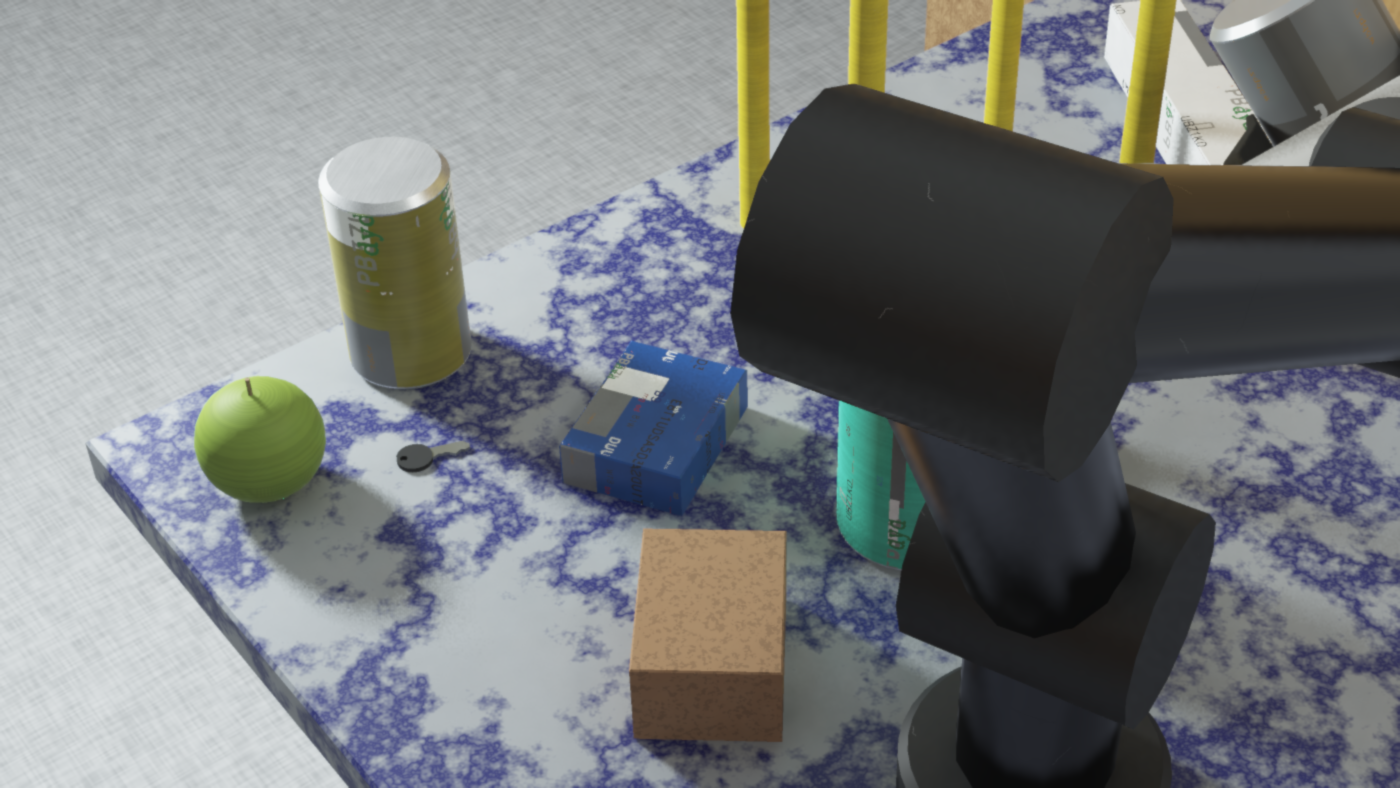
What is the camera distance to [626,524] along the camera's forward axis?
1.04 metres

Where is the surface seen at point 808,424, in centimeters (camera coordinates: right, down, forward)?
(5.6, 1.6, 109.6)

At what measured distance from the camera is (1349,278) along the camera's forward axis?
0.66 m

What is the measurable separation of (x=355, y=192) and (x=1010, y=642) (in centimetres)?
43.4

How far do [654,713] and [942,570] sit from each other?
0.19 metres

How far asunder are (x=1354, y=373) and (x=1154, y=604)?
409mm

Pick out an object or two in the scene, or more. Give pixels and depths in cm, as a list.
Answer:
- key (426, 455): 108.2 cm

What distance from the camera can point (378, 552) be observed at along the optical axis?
103.4cm

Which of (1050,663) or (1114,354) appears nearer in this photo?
(1114,354)

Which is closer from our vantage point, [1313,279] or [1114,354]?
[1114,354]

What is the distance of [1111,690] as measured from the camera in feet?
2.54

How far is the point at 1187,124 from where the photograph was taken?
1222 millimetres

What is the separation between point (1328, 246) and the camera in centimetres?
65.2

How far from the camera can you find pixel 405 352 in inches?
43.43

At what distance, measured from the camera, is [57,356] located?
2.27 metres

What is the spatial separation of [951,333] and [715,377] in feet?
1.76

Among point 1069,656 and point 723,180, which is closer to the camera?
point 1069,656

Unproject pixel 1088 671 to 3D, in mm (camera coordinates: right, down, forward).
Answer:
(142, 102, 776)
